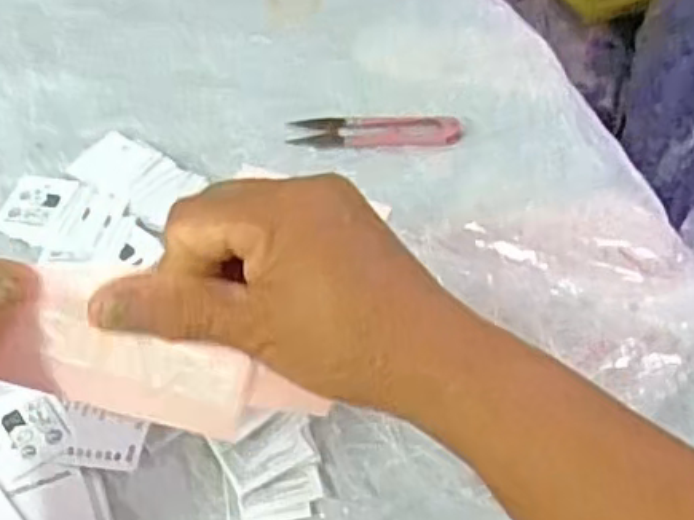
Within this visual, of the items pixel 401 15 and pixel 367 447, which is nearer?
pixel 367 447

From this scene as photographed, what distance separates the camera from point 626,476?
278 millimetres

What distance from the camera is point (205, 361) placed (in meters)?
0.327

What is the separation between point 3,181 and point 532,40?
0.351 m

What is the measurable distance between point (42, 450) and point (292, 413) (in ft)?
0.395

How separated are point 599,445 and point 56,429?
0.263m

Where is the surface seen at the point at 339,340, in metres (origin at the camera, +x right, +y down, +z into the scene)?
(-0.003, 0.026, 0.294)

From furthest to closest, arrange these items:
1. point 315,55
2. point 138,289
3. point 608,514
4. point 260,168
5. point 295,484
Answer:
point 315,55 > point 260,168 > point 295,484 > point 138,289 > point 608,514

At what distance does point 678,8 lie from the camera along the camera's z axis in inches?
37.45

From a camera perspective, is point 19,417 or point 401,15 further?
point 401,15

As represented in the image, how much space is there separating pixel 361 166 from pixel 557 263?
14.0 centimetres

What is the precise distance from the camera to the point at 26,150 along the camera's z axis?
552 millimetres

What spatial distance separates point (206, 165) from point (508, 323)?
21.2 centimetres

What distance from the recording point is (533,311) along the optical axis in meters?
0.442

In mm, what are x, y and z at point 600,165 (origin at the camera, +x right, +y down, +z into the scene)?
(151, -56, 550)

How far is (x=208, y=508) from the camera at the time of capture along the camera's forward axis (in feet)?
1.343

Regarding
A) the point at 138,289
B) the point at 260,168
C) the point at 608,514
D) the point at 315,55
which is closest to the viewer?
the point at 608,514

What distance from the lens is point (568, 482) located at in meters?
0.281

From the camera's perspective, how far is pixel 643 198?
54.2 cm

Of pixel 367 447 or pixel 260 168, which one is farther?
pixel 260 168

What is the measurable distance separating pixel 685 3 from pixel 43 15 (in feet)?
2.100

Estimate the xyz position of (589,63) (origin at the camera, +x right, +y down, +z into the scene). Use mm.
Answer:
(295, -239, 1131)

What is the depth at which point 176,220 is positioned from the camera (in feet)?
1.051
